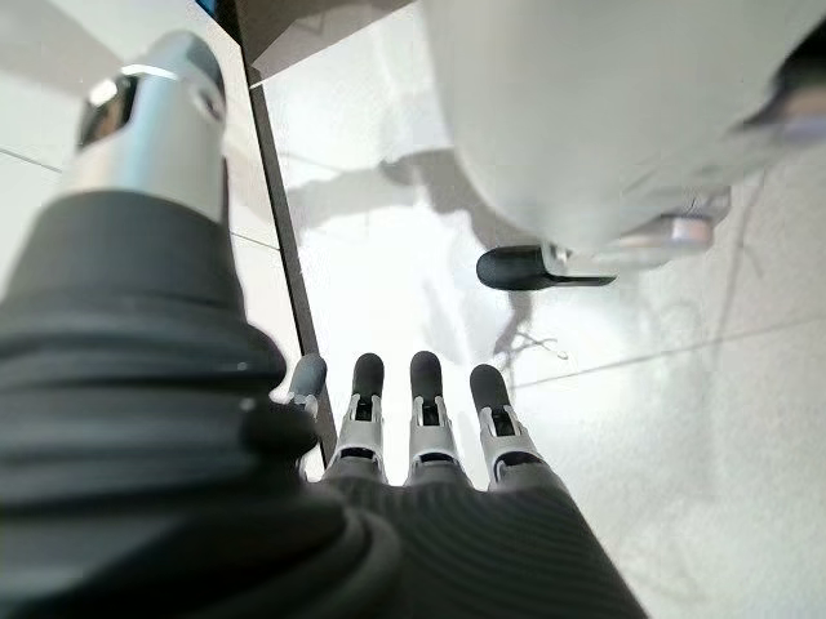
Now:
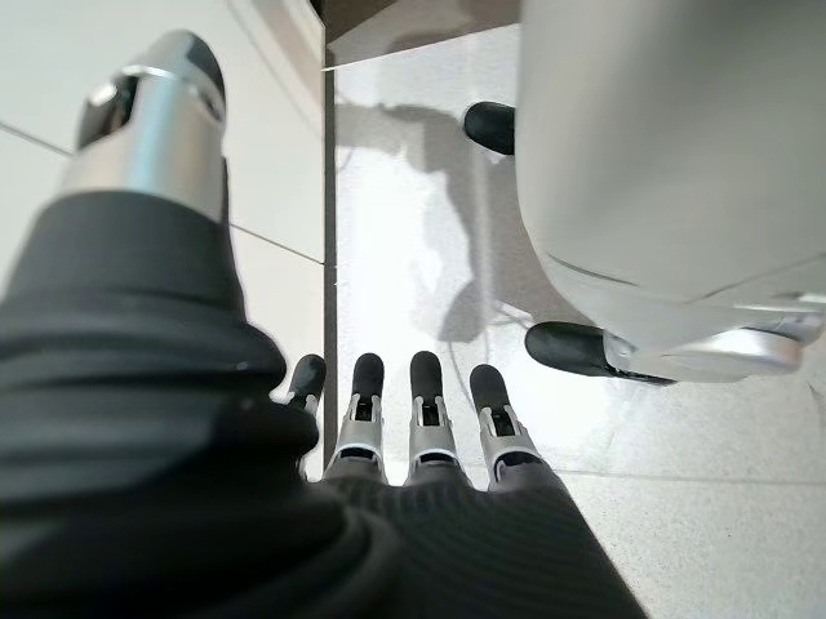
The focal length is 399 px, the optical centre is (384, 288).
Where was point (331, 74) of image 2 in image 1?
[258, 89]
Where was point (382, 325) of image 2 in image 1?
[353, 296]
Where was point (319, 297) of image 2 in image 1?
[286, 281]
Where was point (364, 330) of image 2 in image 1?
[337, 305]
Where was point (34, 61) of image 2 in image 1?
out of view
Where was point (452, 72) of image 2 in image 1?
[365, 60]
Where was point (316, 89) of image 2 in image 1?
[244, 99]
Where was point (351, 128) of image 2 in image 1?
[287, 130]
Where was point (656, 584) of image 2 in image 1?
[654, 464]
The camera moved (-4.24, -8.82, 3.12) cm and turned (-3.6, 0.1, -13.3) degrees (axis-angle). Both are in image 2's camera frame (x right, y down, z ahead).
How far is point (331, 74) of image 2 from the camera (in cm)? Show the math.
In image 1: (258, 89)
Lens distortion: small
Without the rotation = (258, 89) rotated by (3.6, -0.1, 13.3) degrees = (307, 32)
Shift in y = 32 - 74 = -42 px
Pixels from centre = 32 - 288 = -256 px
Depth = (focal length × move down - pixels from centre × move ahead) / shift = (399 × (-8.82) - (-256) × 3.12) / (-42) = (-3519.18 - (-798.72)) / (-42) = -2720.46 / (-42) = 64.8 cm
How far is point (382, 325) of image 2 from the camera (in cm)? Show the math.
In image 1: (353, 296)
Lens distortion: small
Without the rotation = (353, 296) rotated by (3.6, -0.1, 13.3) degrees = (354, 264)
Shift in y = 264 - 325 = -61 px
Pixels from centre = 264 - 288 = -24 px
Depth = (focal length × move down - pixels from centre × move ahead) / shift = (399 × (-8.82) - (-24) × 3.12) / (-61) = (-3519.18 - (-74.88)) / (-61) = -3444.3 / (-61) = 56.5 cm
